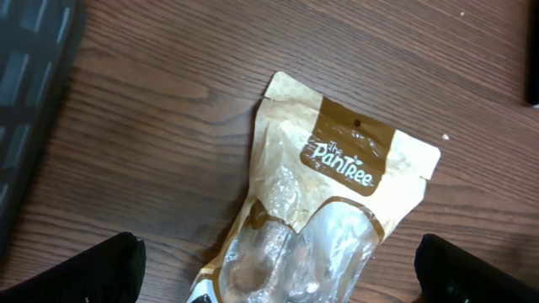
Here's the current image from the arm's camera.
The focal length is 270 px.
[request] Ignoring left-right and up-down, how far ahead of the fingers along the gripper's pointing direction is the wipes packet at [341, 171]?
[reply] 11.8 centimeters
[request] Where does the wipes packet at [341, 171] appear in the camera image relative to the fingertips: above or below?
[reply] above
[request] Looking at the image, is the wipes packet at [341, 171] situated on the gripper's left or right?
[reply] right
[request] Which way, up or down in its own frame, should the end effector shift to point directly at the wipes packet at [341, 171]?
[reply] down
